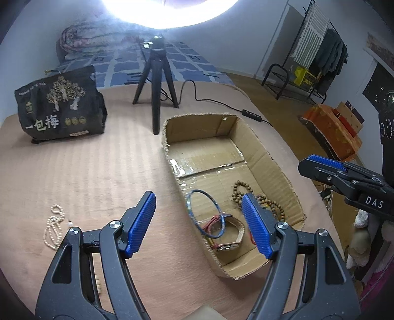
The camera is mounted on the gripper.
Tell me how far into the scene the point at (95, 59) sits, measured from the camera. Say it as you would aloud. fifty-eight centimetres
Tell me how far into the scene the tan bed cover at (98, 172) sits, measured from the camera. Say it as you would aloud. twenty-three centimetres
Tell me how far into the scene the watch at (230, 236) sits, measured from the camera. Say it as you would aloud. twenty-one centimetres
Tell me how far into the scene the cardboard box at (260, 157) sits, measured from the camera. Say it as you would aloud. twenty-eight centimetres
